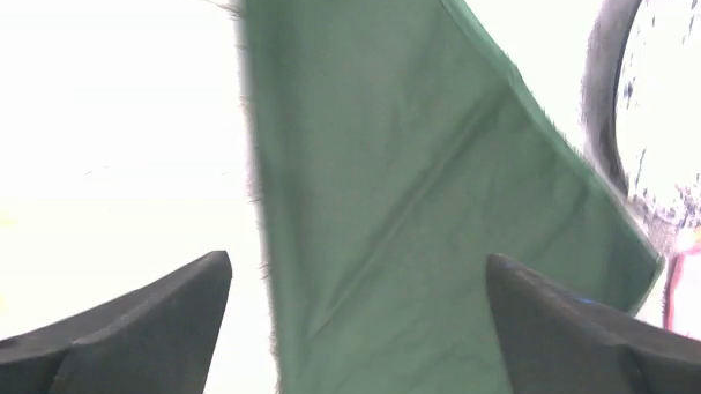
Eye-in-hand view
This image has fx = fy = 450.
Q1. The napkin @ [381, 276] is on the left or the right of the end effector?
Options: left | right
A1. right

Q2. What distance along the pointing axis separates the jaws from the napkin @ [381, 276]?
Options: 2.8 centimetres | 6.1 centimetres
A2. 6.1 centimetres

